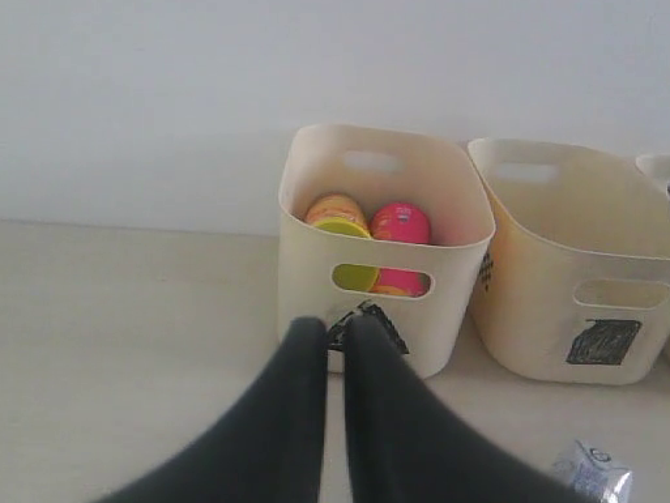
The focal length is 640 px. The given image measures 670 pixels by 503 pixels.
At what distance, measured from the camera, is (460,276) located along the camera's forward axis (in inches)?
19.58

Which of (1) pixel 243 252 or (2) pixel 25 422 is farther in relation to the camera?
(1) pixel 243 252

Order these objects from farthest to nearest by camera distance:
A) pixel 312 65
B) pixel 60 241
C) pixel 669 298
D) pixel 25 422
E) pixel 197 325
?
pixel 60 241 > pixel 312 65 > pixel 197 325 > pixel 669 298 > pixel 25 422

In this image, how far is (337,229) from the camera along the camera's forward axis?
51.6 cm

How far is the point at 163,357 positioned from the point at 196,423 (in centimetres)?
8.0

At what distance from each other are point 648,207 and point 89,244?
57.3cm

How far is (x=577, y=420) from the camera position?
55.0 cm

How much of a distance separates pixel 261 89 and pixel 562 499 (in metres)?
0.628

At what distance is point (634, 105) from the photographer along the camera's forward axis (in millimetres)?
691

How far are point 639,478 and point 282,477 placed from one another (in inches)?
20.46

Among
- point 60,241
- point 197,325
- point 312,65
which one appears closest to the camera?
point 197,325

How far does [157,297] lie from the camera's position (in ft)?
2.045

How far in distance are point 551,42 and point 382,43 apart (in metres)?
0.173

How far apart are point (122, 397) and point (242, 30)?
0.353 metres

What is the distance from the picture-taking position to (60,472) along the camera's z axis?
1.466ft

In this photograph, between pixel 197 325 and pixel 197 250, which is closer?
pixel 197 325

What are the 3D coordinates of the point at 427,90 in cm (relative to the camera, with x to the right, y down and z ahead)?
(9.8, -16.9, 66.7)

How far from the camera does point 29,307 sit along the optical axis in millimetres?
588

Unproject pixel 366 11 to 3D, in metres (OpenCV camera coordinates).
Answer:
(0.030, -0.234, 0.614)

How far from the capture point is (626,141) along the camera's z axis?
71.5cm

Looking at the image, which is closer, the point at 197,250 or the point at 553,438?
the point at 553,438

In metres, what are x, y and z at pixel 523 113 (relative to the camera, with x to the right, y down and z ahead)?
(0.204, -0.150, 0.689)

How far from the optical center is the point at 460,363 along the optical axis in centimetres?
59.2
